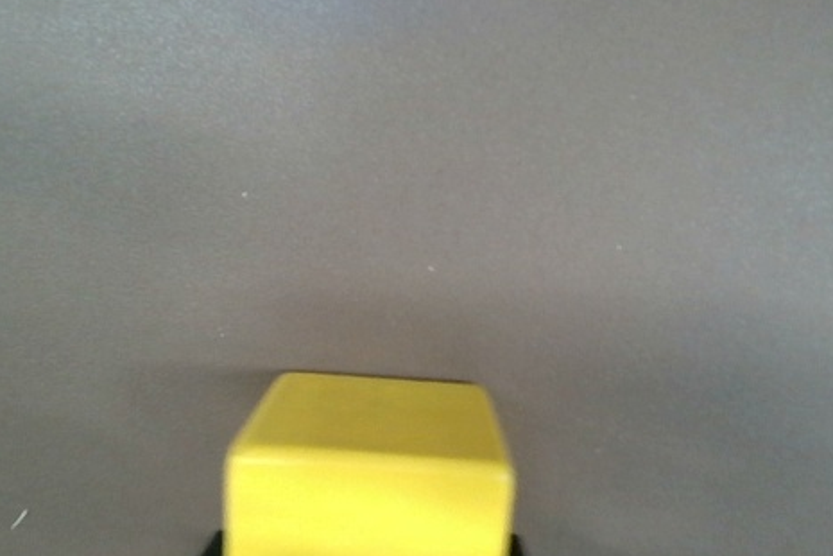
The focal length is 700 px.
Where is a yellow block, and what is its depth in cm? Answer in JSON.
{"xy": [368, 485], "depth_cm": 12.0}
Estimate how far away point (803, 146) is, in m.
0.153
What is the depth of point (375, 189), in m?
0.155
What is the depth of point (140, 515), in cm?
17.1
